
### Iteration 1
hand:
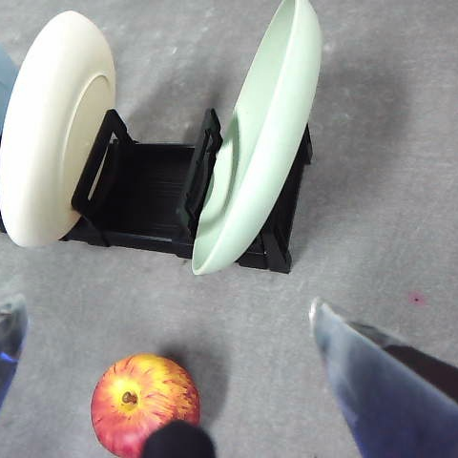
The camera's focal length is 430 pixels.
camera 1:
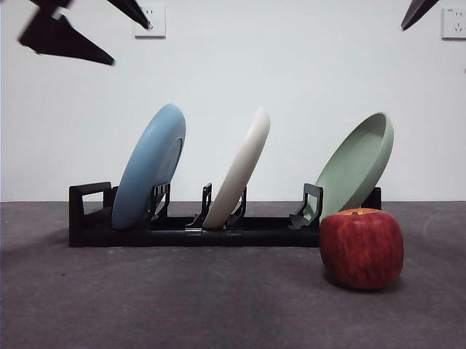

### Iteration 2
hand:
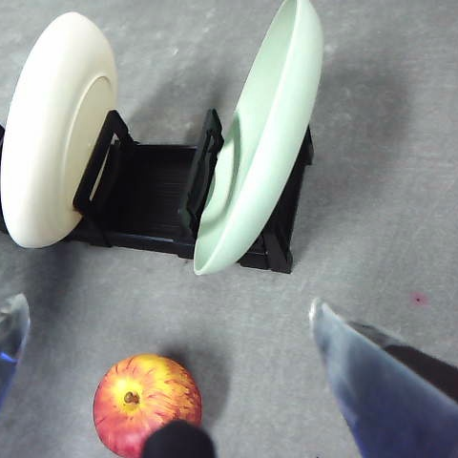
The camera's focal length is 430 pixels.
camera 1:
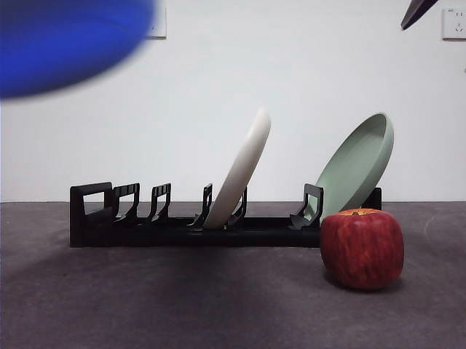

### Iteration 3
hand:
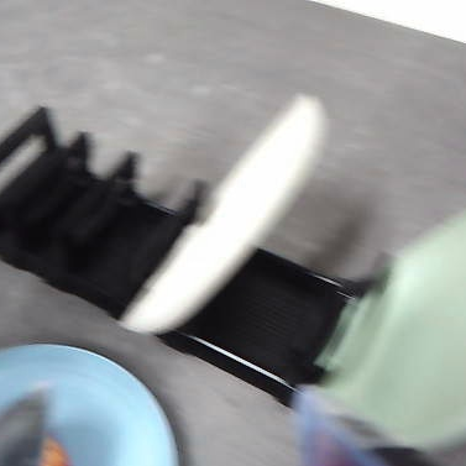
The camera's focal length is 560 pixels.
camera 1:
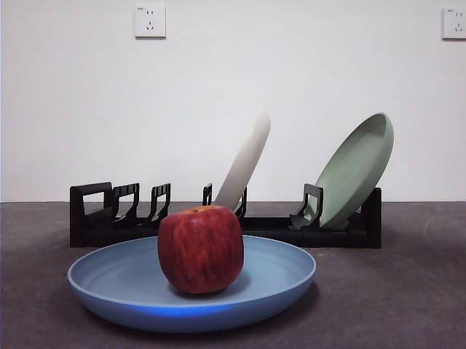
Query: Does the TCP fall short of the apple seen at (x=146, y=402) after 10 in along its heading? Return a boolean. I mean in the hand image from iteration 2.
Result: false
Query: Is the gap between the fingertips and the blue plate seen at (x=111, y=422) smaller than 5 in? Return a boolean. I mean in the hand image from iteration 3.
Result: false
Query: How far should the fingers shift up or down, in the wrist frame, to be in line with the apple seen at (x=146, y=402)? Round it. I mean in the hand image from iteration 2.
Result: Just 5 in down.
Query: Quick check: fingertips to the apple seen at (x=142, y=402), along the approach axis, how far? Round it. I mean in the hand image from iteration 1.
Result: Close to 4 in.
